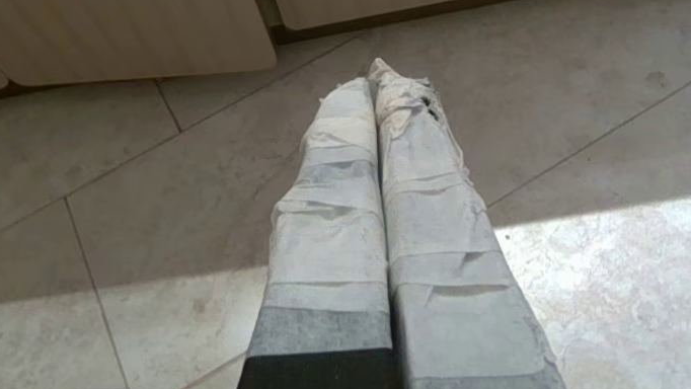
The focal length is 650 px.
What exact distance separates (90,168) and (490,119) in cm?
55.8

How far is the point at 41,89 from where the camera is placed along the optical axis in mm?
1004

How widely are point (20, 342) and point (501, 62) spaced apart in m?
0.714

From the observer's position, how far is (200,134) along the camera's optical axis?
2.988ft

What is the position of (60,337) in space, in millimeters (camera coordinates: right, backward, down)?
(-347, -799, 174)

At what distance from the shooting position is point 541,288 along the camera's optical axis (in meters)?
0.728

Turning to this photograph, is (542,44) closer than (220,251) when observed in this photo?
No

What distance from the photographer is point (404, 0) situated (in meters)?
0.880

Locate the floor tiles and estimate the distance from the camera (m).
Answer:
[683, 268], 0.711 m

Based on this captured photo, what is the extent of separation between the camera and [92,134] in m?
0.944

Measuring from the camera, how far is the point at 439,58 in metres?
0.903

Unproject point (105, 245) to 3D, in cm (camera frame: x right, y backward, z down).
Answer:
(-31.3, -85.1, 6.6)

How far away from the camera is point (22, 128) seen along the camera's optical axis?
0.973 meters

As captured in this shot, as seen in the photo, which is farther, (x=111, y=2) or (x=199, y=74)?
(x=199, y=74)

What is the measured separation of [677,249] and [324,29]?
546mm

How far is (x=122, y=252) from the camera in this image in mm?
842

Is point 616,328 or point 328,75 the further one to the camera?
point 328,75

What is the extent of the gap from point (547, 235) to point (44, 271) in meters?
0.630
